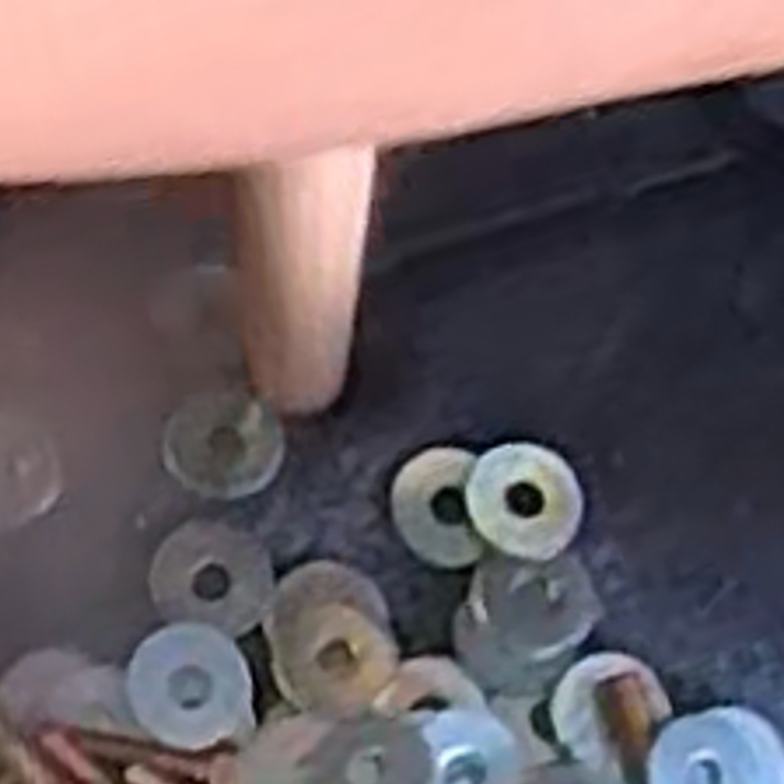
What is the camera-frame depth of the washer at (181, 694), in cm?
42.1
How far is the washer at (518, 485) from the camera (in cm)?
43.8
